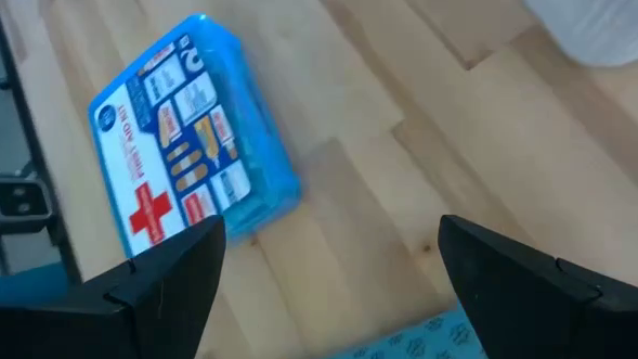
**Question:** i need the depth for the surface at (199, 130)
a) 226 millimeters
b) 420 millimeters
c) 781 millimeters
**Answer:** a

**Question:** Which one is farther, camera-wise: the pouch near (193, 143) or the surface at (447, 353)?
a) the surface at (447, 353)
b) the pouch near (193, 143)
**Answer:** b

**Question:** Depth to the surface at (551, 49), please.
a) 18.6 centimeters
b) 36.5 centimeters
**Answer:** a

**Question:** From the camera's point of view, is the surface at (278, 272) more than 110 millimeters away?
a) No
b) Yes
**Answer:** b

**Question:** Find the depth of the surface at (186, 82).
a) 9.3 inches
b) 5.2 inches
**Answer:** a

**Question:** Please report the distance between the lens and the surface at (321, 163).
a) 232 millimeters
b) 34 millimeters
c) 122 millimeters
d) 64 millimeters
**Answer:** a

